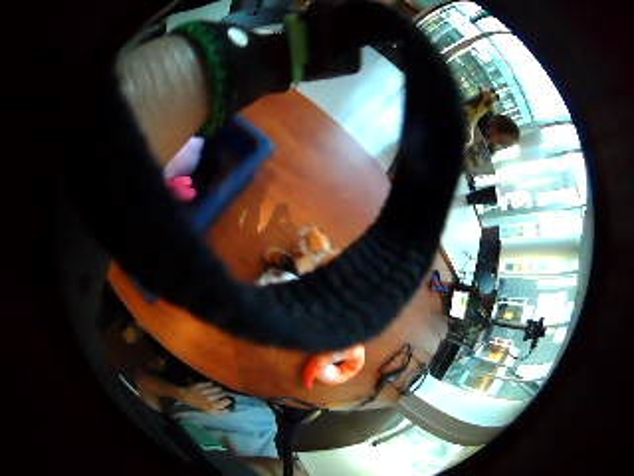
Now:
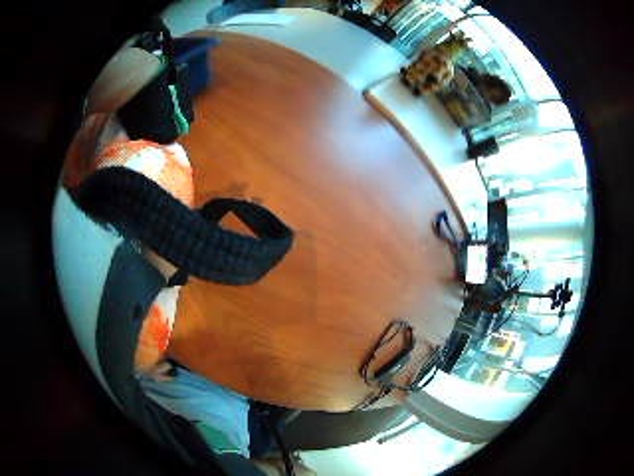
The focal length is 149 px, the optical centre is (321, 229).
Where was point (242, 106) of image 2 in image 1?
[286, 202]
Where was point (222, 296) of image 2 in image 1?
[288, 354]
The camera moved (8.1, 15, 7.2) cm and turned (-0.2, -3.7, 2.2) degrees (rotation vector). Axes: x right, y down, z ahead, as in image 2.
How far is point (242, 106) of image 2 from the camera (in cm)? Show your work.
Same point in image 1: (286, 202)
Lens distortion: too large to triangulate
Depth by eye ≈ 17.3 cm
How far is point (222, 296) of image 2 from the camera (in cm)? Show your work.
Same point in image 1: (288, 354)
Lens distortion: too large to triangulate
Depth by eye ≈ 14.9 cm
